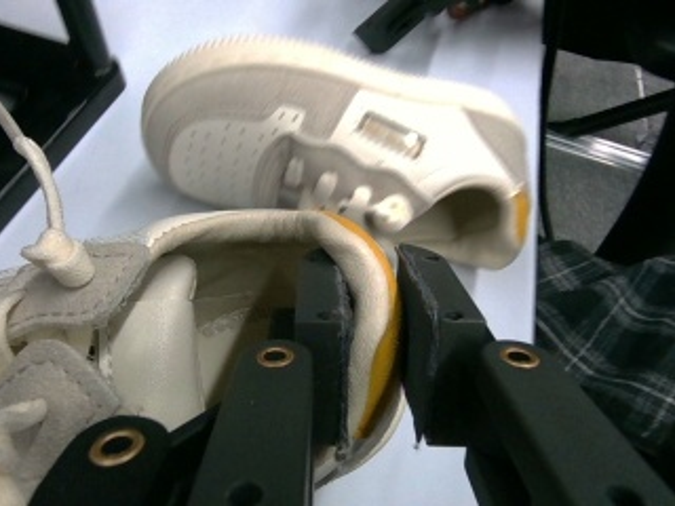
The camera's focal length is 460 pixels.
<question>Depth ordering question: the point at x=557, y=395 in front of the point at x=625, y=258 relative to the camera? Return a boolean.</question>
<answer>True</answer>
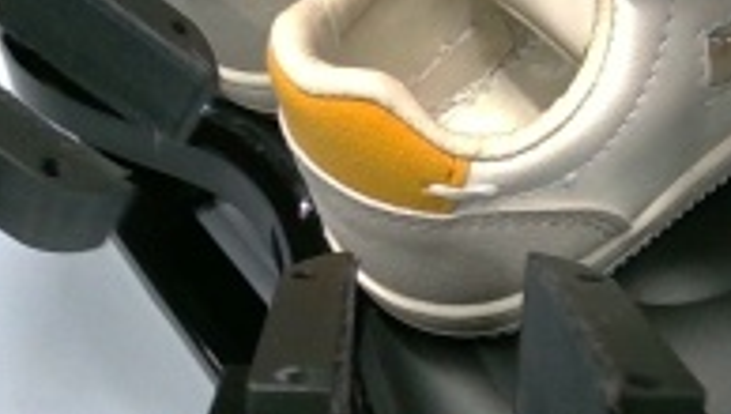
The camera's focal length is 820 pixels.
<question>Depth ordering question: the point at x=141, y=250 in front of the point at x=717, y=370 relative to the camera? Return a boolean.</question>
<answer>False</answer>
